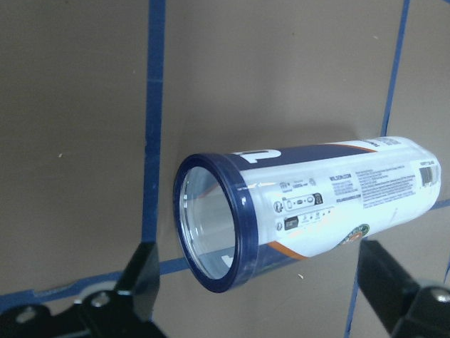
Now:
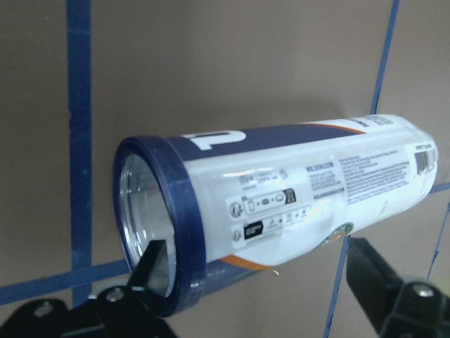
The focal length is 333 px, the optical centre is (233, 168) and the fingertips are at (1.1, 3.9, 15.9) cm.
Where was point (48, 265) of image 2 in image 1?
[123, 261]
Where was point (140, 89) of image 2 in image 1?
[197, 119]
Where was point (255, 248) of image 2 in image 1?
[292, 237]
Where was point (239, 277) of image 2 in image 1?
[280, 264]
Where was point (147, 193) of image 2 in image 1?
[198, 200]
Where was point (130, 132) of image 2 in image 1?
[190, 154]
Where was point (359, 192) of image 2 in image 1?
[373, 199]
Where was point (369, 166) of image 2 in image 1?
[381, 178]
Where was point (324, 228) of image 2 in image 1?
[345, 227]
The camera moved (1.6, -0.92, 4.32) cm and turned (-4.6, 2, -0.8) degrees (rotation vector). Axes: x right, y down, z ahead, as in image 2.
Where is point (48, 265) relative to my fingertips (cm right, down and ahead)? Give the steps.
Match in image 1: (123, 261)
Lens distortion: small
With the camera's turn undone = (123, 261) rotated by (4.6, -2, 0.8) degrees = (111, 232)
Disparity in x = 111 - 48 = 63 px
Pixels from centre = 111 - 233 = -122 px
Depth = (focal length * move right - pixels from centre * move ahead) / disparity = (333 * 1.6 - (-122) * 4.32) / 63 = (532.8 - (-527.04)) / 63 = 1059.84 / 63 = 16.8 cm
Right of the camera = (x - centre x) * depth / focal length = (48 - 233) * 16.8 / 333 = -9.3 cm
Down from the camera = (y - centre y) * depth / focal length = (265 - 168) * 16.8 / 333 = 4.9 cm
Offset = (right, down, depth) - fingertips = (-9.3, 4.9, 16.8) - (1.1, 3.9, 15.9) = (-10.4, 1.0, 0.9) cm
Between the fingers? no
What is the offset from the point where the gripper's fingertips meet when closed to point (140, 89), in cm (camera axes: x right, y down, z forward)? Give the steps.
Match in image 1: (197, 119)
Lens distortion: small
With the camera's turn undone = (197, 119) rotated by (4.6, -2, 0.8) degrees = (185, 90)
Disparity in x = 185 - 140 = 45 px
Pixels from centre = 185 - 233 = -48 px
Depth = (focal length * move right - pixels from centre * move ahead) / disparity = (333 * 1.6 - (-48) * 4.32) / 45 = (532.8 - (-207.36)) / 45 = 740.16 / 45 = 16.4 cm
Right of the camera = (x - centre x) * depth / focal length = (140 - 233) * 16.4 / 333 = -4.6 cm
Down from the camera = (y - centre y) * depth / focal length = (89 - 168) * 16.4 / 333 = -3.9 cm
Offset = (right, down, depth) - fingertips = (-4.6, -3.9, 16.4) - (1.1, 3.9, 15.9) = (-5.7, -7.8, 0.5) cm
Between the fingers? no
